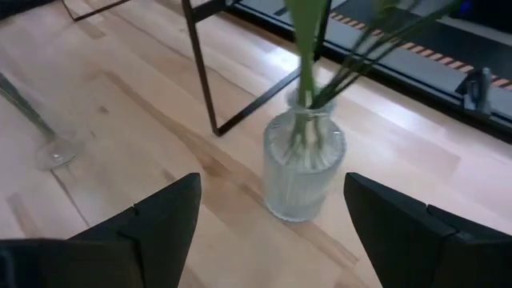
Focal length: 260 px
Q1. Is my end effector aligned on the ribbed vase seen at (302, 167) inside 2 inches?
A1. Yes

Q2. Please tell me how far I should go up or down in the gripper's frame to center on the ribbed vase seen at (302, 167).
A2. Down: 0.9 inches

